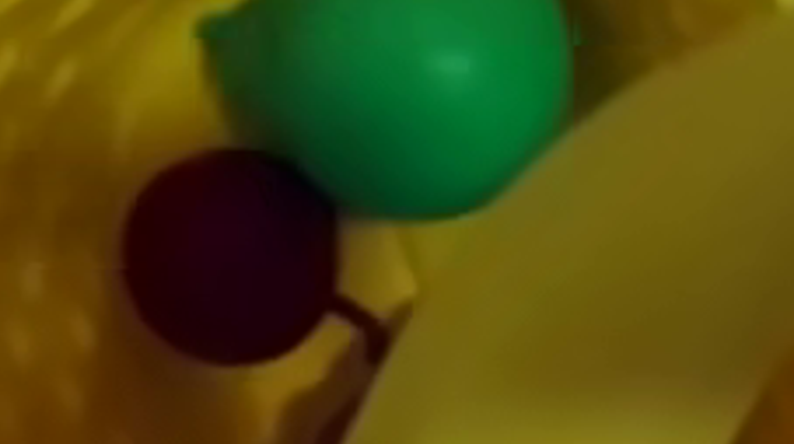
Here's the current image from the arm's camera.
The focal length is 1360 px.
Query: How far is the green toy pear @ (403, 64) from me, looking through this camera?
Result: 0.275 meters
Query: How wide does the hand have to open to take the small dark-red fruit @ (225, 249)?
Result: 0.051 meters
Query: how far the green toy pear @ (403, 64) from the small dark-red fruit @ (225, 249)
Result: 0.060 meters
